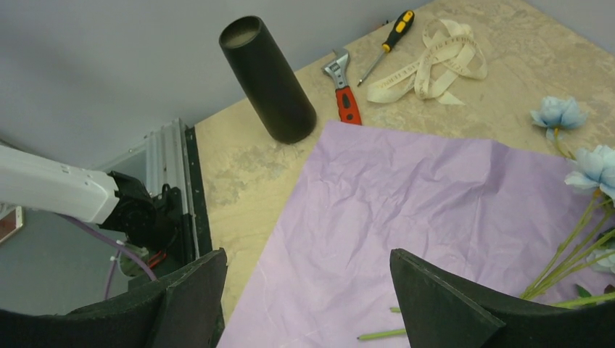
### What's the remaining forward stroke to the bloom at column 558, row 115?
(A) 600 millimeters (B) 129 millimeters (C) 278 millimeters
C

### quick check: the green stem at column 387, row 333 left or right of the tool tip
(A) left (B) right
B

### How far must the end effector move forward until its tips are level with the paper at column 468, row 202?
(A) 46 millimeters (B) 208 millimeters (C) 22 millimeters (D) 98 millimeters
B

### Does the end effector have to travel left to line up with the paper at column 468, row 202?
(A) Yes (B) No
B

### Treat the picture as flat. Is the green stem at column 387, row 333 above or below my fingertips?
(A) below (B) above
A

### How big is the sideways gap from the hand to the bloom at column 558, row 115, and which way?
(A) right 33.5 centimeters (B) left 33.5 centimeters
A

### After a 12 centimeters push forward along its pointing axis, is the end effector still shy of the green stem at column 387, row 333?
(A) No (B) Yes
A

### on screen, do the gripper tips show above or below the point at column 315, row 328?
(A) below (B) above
B

